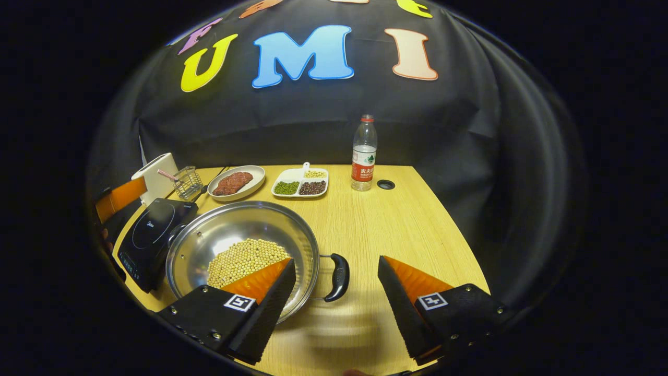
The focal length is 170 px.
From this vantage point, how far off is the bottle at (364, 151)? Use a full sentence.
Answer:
In this image, the depth of the bottle at (364, 151) is roughly 0.400 meters.
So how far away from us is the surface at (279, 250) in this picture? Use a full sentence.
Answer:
The camera is separated from the surface at (279, 250) by 0.269 meters.
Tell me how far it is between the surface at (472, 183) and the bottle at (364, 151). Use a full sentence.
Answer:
The surface at (472, 183) and the bottle at (364, 151) are 0.514 meters apart.
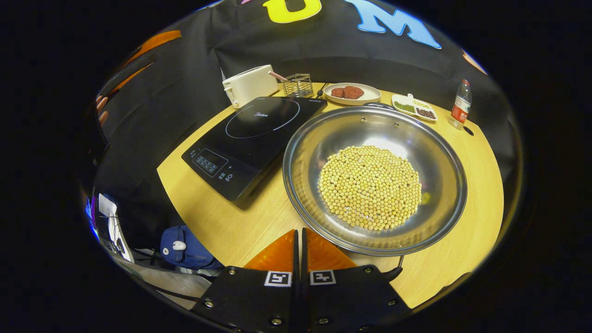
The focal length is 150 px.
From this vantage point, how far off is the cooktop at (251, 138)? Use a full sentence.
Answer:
In this image, the depth of the cooktop at (251, 138) is roughly 0.285 meters.
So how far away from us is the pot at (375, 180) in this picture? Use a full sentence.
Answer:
The camera is separated from the pot at (375, 180) by 0.212 meters.
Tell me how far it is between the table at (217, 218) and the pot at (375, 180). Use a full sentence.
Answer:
The table at (217, 218) and the pot at (375, 180) are 0.278 meters apart.
